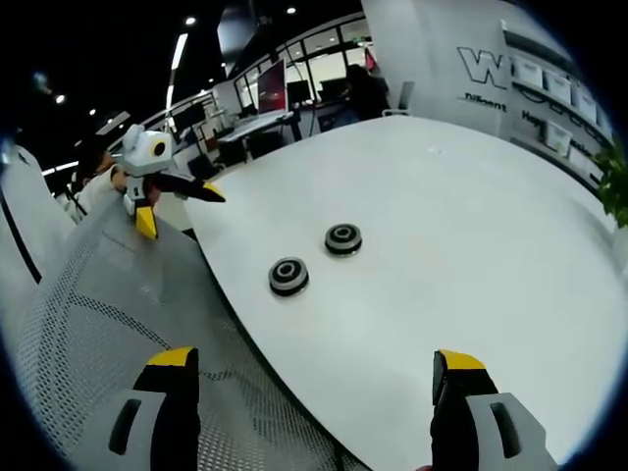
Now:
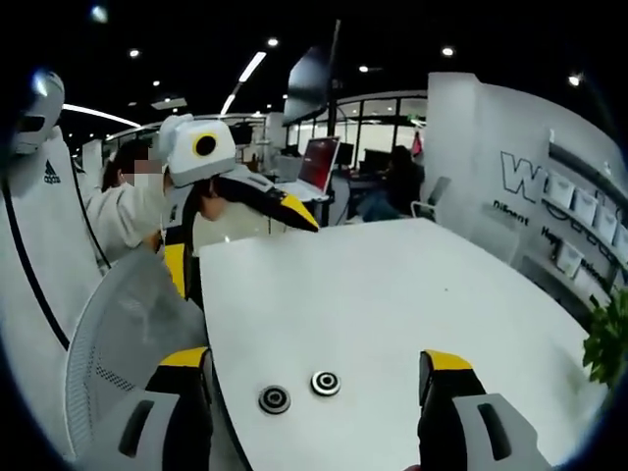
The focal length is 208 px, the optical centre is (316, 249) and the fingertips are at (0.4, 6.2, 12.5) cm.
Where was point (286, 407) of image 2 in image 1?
[301, 280]
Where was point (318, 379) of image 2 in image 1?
[332, 233]
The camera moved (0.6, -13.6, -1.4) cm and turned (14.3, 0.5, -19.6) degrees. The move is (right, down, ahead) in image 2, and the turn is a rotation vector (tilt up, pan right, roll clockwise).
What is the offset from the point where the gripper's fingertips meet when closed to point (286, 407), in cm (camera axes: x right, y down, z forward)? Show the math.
In image 1: (301, 280)
Lens distortion: too large to triangulate
Depth by eye ~ 21.3 cm
Right of the camera ~ -4.0 cm
Down from the camera ~ 20.7 cm
From the fingertips = (right, down, depth) - fingertips = (-4.0, 20.7, 21.3) - (0.4, 6.2, 12.5) = (-4.4, 14.5, 8.8) cm
If I closed now, would that point be between the fingertips? no
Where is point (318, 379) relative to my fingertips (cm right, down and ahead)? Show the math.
In image 1: (332, 233)
Lens distortion: too large to triangulate
Depth by eye ~ 25.6 cm
Right of the camera ~ 0.2 cm
Down from the camera ~ 18.5 cm
From the fingertips = (right, down, depth) - fingertips = (0.2, 18.5, 25.6) - (0.4, 6.2, 12.5) = (-0.2, 12.3, 13.1) cm
If I closed now, would that point be between the fingertips? no
